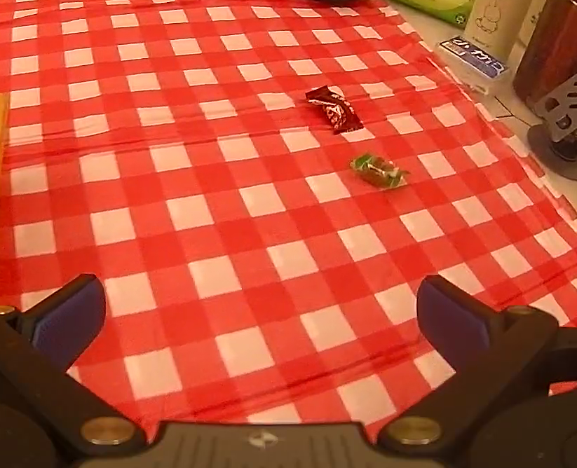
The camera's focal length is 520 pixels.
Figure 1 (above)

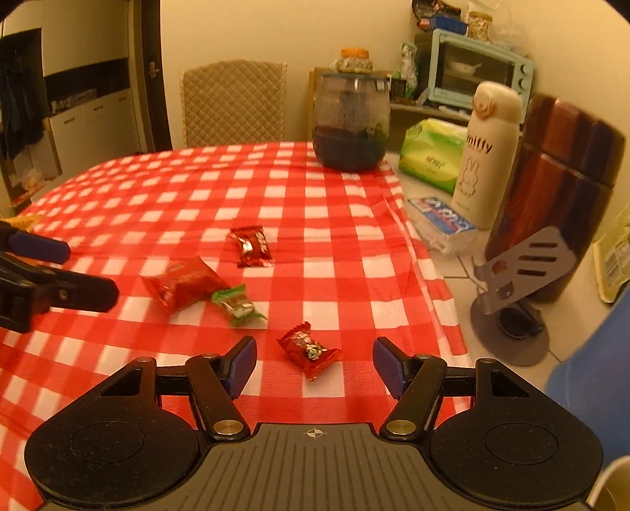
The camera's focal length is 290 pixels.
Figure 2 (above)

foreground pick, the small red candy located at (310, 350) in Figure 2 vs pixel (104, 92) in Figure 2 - the small red candy located at (310, 350) in Figure 2
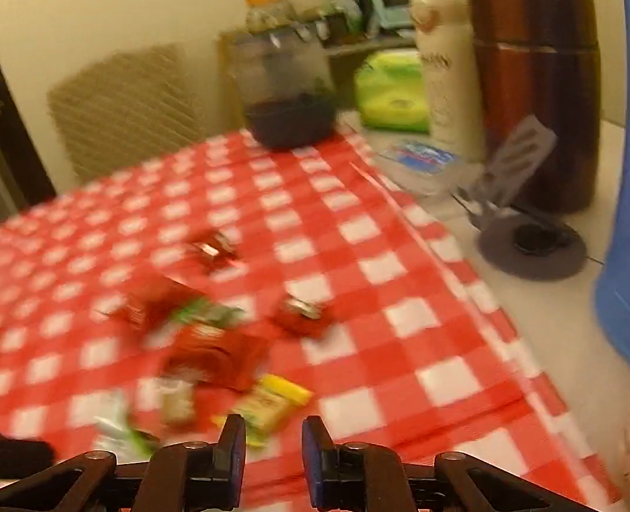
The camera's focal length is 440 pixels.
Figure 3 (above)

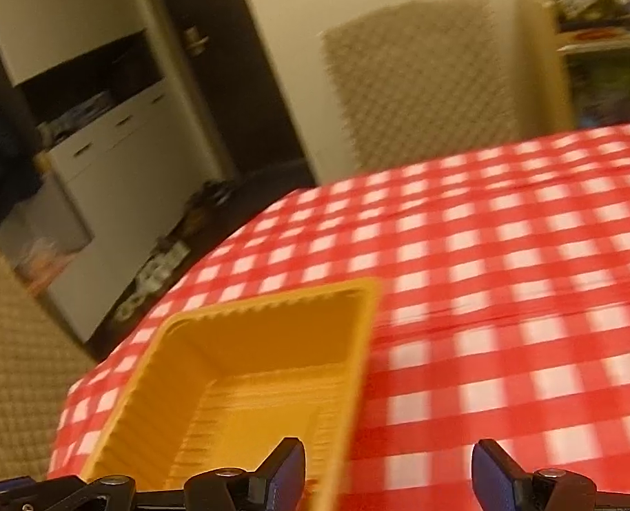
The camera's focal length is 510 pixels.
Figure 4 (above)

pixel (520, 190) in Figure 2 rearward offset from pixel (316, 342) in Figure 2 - 3.9 centimetres
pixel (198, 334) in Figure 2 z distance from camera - 21.3 centimetres
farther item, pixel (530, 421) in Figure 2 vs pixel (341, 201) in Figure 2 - pixel (341, 201) in Figure 2
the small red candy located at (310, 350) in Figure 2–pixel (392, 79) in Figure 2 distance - 109.5 centimetres
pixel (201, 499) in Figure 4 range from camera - 8.2 centimetres
